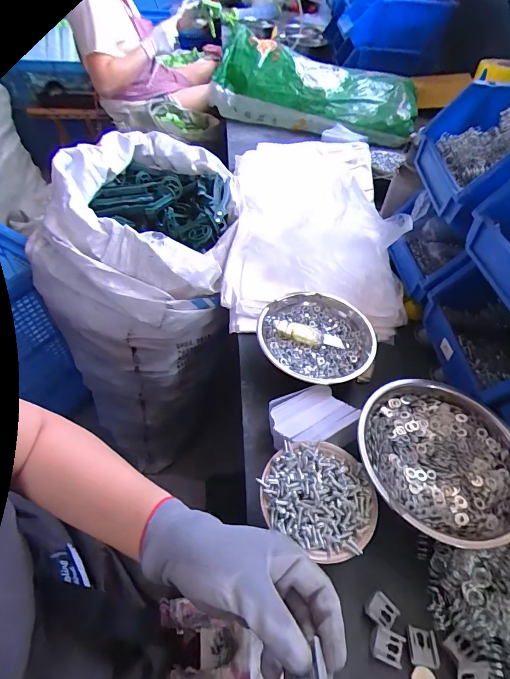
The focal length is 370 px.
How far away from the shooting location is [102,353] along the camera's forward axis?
72.5 centimetres

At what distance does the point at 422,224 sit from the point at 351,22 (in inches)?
43.33

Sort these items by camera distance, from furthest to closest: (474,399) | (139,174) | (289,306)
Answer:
(139,174)
(289,306)
(474,399)

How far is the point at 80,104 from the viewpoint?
1.626 metres

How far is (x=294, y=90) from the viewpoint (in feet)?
3.451

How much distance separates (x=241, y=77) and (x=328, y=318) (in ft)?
3.081

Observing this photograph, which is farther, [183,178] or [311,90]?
[311,90]

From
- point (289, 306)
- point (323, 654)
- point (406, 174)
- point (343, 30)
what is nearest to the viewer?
point (323, 654)

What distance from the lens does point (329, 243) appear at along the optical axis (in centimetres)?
61.8

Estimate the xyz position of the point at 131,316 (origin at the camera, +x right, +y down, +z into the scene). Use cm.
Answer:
(-21.9, -4.0, 65.5)

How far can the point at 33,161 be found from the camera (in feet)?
5.184

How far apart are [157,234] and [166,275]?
8.5cm

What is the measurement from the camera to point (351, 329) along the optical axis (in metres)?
0.572

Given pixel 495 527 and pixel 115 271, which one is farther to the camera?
pixel 115 271

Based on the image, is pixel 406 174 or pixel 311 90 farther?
pixel 311 90

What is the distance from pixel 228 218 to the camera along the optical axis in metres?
0.762

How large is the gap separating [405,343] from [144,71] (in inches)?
57.37

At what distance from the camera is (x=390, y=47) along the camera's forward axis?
4.119 ft

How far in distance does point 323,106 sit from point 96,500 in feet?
3.775

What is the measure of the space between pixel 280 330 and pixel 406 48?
51.63 inches

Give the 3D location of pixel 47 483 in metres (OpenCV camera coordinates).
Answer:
(-0.196, 0.136, 0.351)

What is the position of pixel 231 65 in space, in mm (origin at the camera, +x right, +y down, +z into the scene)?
(-68, -802, 1084)

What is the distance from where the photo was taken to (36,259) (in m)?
0.667
